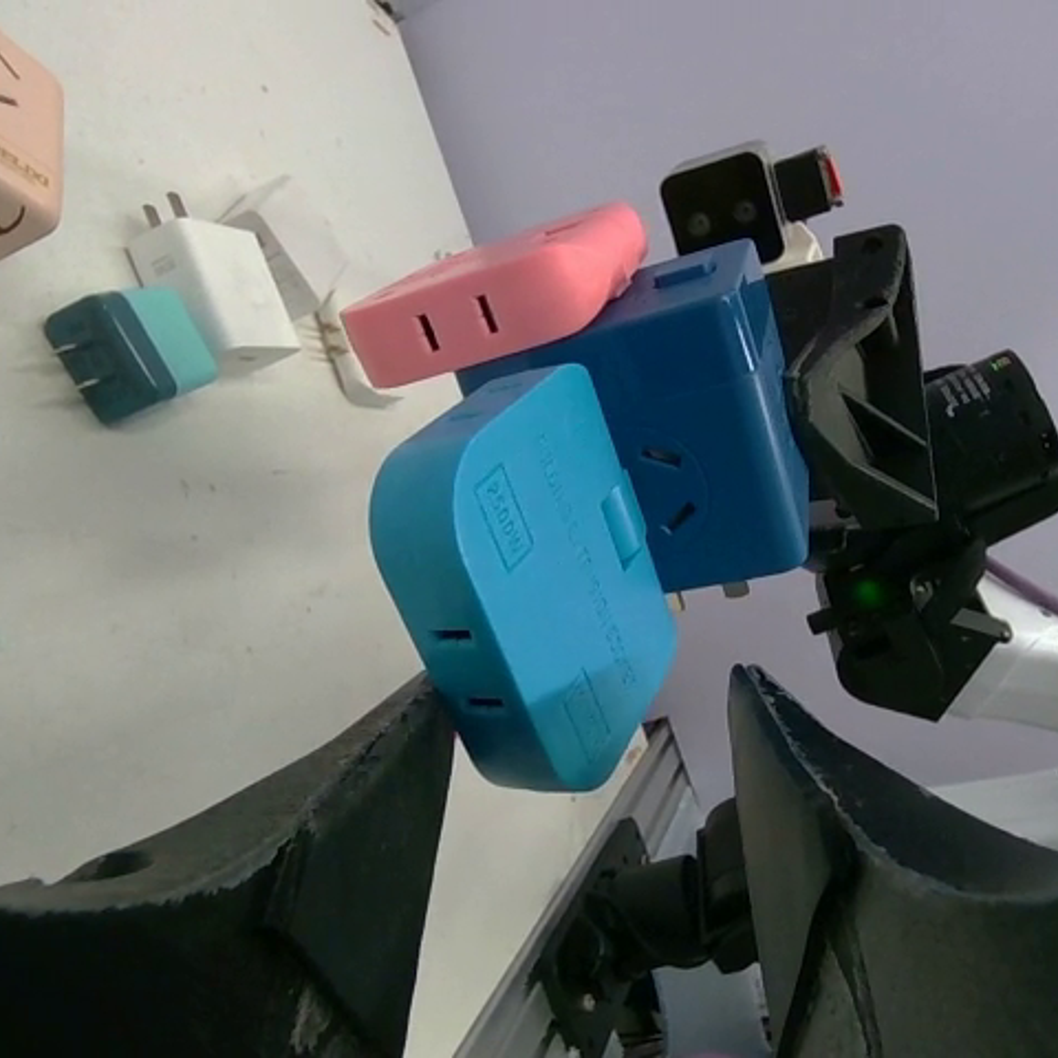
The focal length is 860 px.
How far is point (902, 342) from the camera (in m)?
0.27
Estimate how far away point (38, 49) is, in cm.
33.8
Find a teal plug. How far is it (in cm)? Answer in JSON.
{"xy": [131, 347], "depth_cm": 29.6}
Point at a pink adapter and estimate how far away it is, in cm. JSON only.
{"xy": [512, 296], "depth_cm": 15.8}
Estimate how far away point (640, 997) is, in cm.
56.4
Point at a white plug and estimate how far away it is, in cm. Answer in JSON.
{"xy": [210, 263], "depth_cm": 34.8}
